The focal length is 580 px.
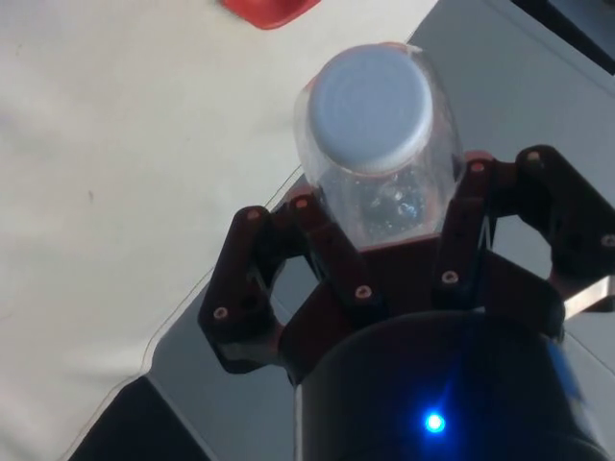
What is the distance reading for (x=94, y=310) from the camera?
0.583 metres

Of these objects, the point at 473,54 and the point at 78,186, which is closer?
the point at 78,186

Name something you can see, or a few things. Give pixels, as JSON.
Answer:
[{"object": "white cap", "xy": [369, 103]}]

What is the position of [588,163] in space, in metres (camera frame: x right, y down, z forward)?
(0.505, -0.140, 1.067)

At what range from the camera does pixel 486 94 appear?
1.136m

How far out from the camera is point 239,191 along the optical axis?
0.620 meters

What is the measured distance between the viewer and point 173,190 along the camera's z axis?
0.529 m

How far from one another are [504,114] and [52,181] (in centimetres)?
92.2

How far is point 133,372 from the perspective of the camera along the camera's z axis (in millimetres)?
736

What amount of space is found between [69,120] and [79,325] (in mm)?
266

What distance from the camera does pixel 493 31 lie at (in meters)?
1.138

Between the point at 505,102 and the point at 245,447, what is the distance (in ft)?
3.104

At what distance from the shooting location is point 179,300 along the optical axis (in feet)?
2.327

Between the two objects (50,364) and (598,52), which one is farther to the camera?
(598,52)

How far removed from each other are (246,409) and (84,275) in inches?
36.53

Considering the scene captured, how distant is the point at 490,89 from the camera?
3.721ft

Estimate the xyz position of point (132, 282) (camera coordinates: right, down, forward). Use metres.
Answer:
(-0.181, 0.043, 0.597)

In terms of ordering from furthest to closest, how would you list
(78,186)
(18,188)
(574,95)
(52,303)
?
(574,95) > (52,303) > (78,186) > (18,188)
